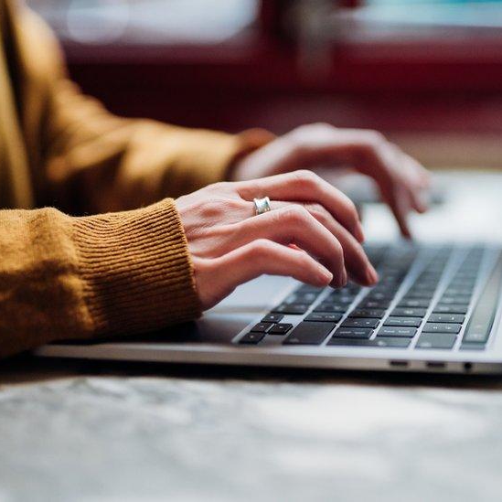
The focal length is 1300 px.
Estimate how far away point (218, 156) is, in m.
1.011
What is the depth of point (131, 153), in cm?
106.8
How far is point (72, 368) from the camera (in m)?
0.657
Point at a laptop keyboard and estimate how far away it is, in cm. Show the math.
Location: (397, 303)
Edges: (238, 337), (501, 283)
Span in the image = sqrt((501 - 238)^2 + (337 - 283)^2) = 268 px
Real span: about 14.7 cm
Distance = focal length * real span / span in the image = 1300 * 14.7 / 268 = 71.3 cm
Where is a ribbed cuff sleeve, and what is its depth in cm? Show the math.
Location: (135, 270)
Edges: (118, 212), (155, 328)
Span in the image = sqrt((155 - 118)^2 + (328 - 212)^2) = 122 px
Real span: about 6.3 cm
Distance = focal length * real span / span in the image = 1300 * 6.3 / 122 = 67.1 cm
